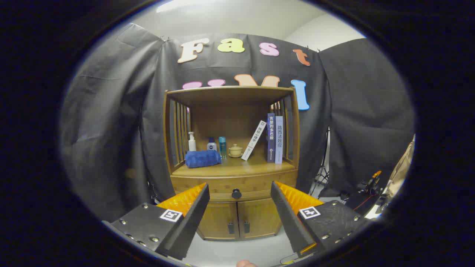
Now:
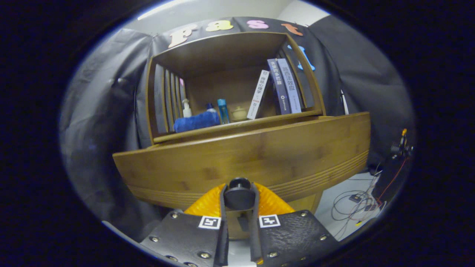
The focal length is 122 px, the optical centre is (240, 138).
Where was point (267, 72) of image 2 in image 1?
[264, 124]
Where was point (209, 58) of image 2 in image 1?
[218, 98]
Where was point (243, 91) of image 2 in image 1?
[242, 129]
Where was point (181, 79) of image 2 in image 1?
[187, 108]
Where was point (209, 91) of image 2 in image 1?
[212, 123]
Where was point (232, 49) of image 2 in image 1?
[241, 96]
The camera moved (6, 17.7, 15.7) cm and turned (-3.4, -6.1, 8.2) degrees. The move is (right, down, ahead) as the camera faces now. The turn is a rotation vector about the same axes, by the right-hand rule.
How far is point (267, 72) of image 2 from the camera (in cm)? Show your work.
Match in image 1: (264, 124)
Lens distortion: too large to triangulate
Depth by eye ≈ 44.4 cm
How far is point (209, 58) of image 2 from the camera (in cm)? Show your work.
Match in image 1: (218, 98)
Lens distortion: too large to triangulate
Depth by eye ≈ 43.8 cm
